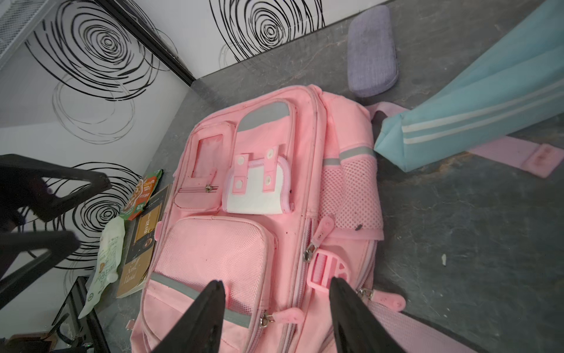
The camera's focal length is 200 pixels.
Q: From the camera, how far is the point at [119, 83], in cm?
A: About 65.0 cm.
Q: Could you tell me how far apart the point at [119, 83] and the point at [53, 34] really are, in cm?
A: About 16.4 cm.
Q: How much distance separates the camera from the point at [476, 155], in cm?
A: About 19.2 cm.
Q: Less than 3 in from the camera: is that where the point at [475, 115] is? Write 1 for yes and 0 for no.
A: 0
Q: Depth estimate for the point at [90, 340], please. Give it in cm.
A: About 40.8 cm.
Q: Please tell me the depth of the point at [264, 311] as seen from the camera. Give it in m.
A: About 0.188 m.
